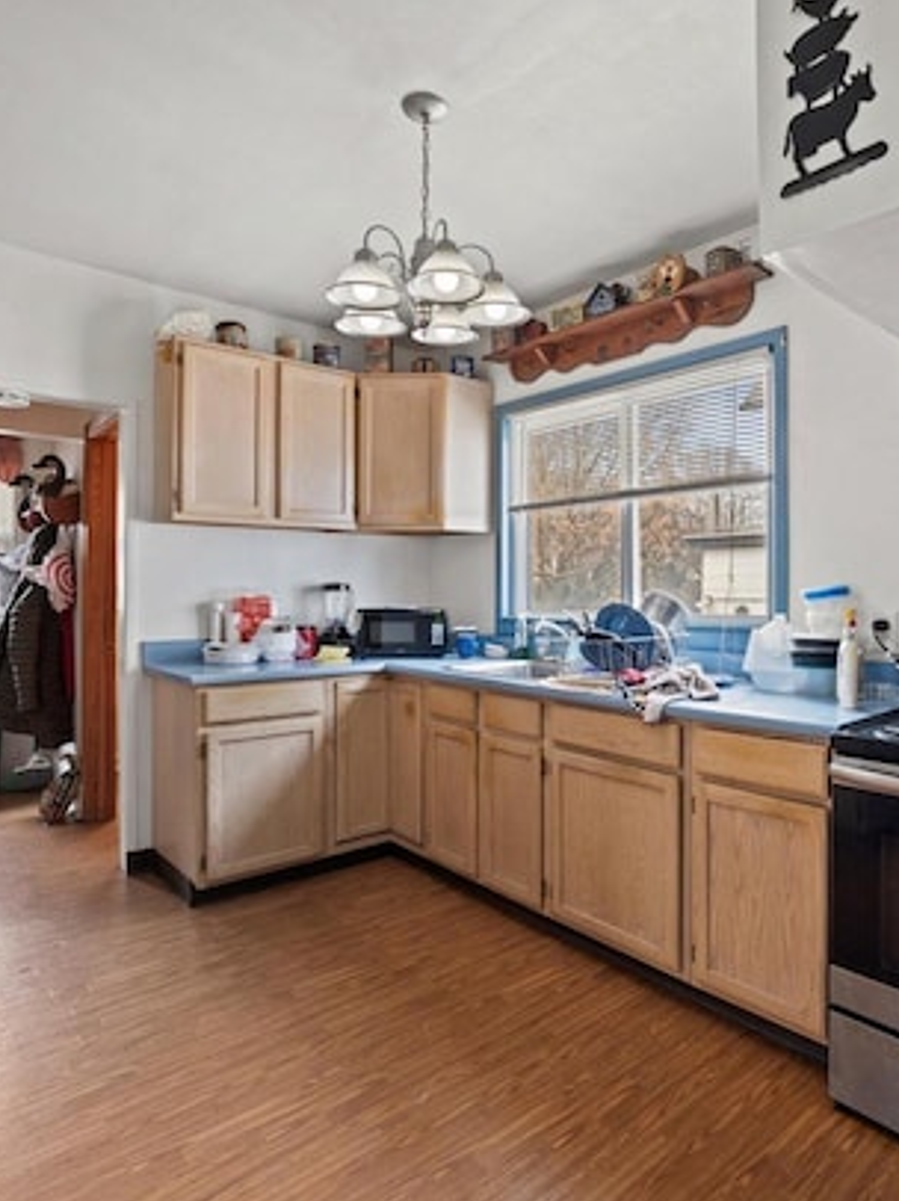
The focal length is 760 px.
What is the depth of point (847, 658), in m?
2.205
